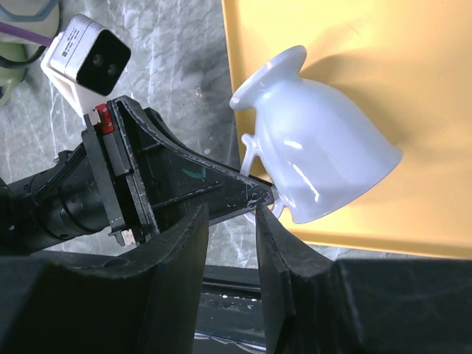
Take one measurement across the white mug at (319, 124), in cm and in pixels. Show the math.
Physical size ≈ 7.2 cm
Opposite edges: (267, 173), (348, 98)
Apparent size = √((348 - 267)² + (173 - 98)²) = 110 px
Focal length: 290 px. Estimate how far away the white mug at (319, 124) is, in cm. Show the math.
Distance from the camera = focal length × physical size / apparent size = 290 × 7.2 / 110 = 19.0 cm
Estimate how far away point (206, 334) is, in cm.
37.1
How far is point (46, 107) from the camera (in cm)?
40.3
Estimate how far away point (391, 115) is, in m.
0.216
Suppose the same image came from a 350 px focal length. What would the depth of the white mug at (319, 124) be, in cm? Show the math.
Distance from the camera = focal length × physical size / apparent size = 350 × 7.2 / 110 = 22.9 cm
